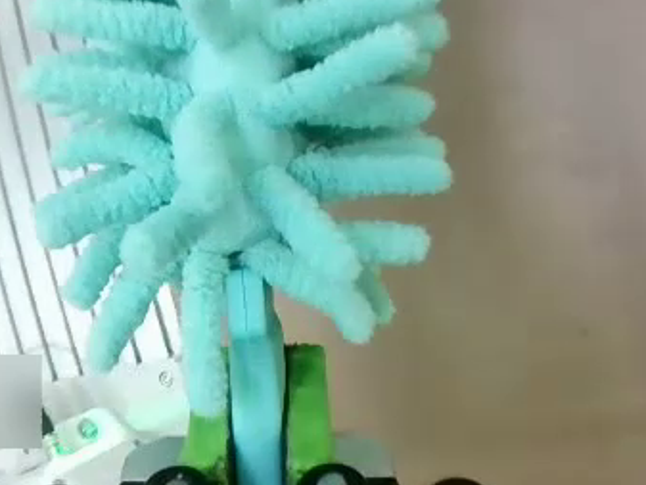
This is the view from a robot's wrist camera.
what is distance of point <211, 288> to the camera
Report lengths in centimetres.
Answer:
11.5 cm
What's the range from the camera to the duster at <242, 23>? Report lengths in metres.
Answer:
0.103 m
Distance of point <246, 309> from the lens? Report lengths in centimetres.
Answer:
11.7 cm
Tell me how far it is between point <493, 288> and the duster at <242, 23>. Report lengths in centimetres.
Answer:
19.9 cm
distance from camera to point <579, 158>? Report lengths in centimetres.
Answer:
25.9 cm
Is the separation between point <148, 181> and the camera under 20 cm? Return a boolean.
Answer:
true
